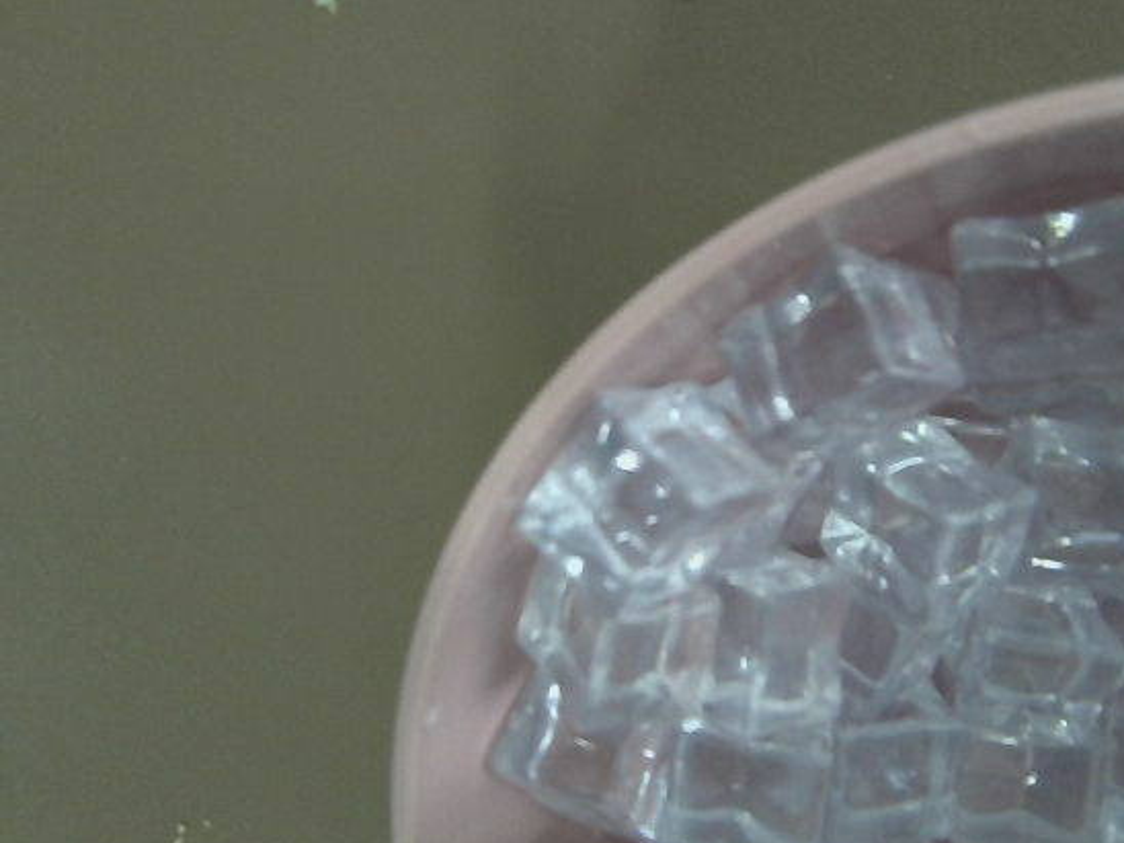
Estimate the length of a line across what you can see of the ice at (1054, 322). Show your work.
Real size ≈ 3.0 cm
Edges: (1042, 214), (1065, 410)
Apparent size = sqrt((1065 - 1042)^2 + (410 - 214)^2) = 197 px
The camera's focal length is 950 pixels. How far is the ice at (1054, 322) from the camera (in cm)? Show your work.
Depth = focal length * real size / apparent size = 950 * 3.0 / 197 = 14.5 cm
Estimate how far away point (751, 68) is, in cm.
19.4
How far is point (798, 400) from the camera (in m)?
0.139
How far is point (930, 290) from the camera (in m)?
0.136
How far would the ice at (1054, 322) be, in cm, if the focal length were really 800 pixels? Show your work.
Depth = focal length * real size / apparent size = 800 * 3.0 / 197 = 12.2 cm
